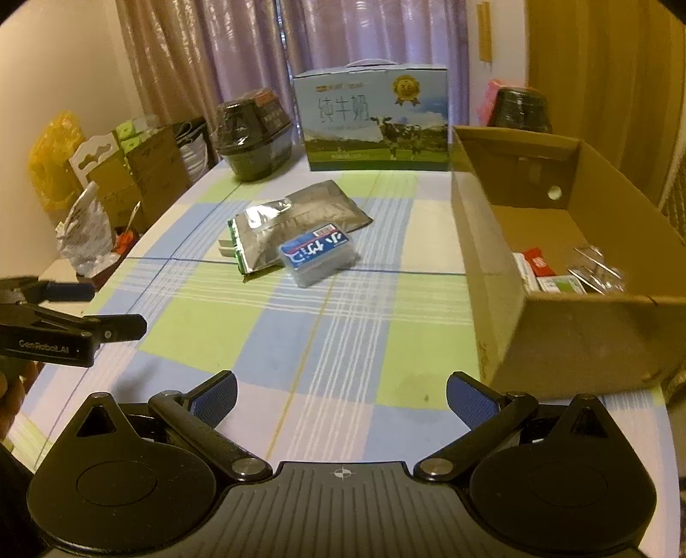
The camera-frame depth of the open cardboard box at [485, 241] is 24.8 cm.
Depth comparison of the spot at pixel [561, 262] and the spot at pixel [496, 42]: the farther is the spot at pixel [496, 42].
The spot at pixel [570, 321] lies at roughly 16.2 cm from the camera.
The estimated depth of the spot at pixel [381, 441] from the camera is 23.7 cm.
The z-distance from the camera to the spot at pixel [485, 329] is 25.0 cm.
